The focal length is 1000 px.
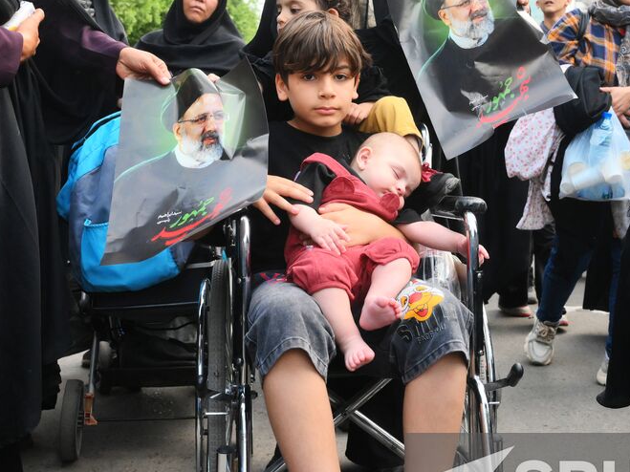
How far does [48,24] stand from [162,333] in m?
1.43

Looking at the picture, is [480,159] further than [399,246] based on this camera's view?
Yes

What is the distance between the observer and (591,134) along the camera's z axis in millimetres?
4850

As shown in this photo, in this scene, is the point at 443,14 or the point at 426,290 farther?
the point at 443,14

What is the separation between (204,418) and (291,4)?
1445mm

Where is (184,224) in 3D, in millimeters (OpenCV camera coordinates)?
(-356, -34, 2773)

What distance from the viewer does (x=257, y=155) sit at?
291 cm

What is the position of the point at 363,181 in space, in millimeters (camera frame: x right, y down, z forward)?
(153, -172, 3115)

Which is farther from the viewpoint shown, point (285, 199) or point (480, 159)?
point (480, 159)

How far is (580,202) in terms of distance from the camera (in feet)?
16.6

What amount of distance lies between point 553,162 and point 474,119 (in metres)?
2.11

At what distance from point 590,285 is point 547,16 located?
3386mm

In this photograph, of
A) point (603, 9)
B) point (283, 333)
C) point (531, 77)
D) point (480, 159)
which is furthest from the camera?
point (480, 159)

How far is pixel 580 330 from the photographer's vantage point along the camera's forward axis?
628cm

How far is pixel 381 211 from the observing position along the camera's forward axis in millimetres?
3059

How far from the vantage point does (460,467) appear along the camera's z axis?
9.35 ft

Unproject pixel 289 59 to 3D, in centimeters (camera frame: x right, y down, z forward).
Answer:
(-8, -56, 314)

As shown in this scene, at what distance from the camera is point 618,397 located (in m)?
3.17

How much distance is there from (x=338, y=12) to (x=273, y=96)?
0.38 meters

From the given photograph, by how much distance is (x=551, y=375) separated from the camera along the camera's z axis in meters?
5.18

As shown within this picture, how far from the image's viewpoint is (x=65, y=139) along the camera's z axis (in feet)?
12.0

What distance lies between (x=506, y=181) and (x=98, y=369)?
2814mm

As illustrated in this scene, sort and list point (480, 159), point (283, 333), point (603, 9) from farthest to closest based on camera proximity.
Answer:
point (480, 159) → point (603, 9) → point (283, 333)
